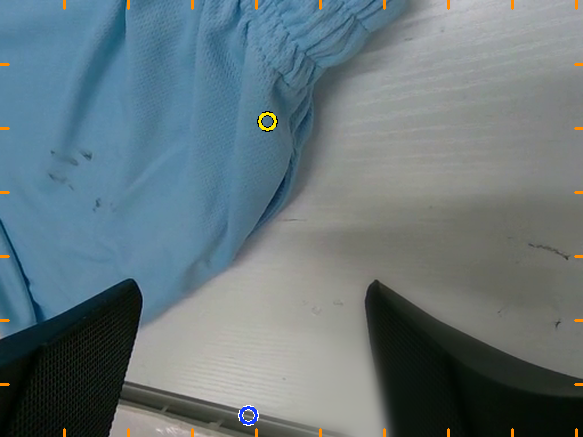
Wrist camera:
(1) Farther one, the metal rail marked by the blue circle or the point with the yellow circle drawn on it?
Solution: I think the metal rail marked by the blue circle.
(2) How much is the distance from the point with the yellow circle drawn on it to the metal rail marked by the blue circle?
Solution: The distance is about 24.2 cm.
